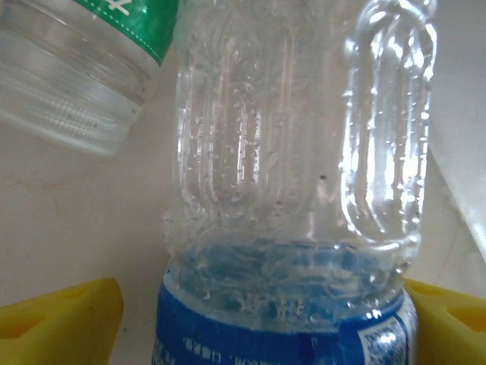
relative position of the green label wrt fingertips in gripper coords 2.5 cm left; 7.6 cm up; 1.1 cm forward.
